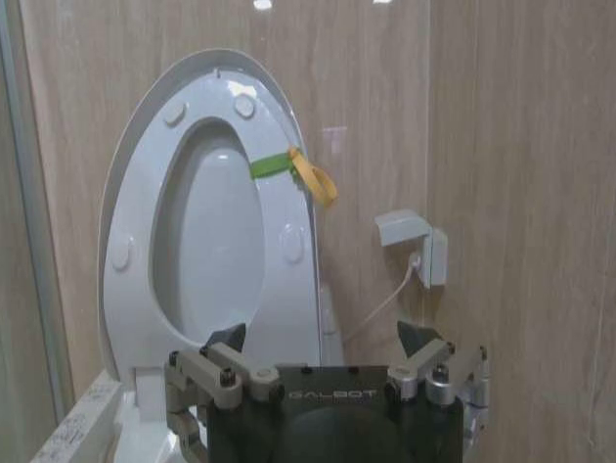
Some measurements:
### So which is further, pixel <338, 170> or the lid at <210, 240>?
Pixel <338, 170>, by depth.

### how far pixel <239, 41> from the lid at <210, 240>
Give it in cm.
Roughly 43.8 cm.

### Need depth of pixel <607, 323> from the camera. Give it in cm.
I'd estimate 30.8 cm.

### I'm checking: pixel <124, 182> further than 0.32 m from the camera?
yes

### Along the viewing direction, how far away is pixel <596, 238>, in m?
Maybe 0.320 m.

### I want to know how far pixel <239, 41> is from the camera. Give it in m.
The camera is 0.813 m from pixel <239, 41>.

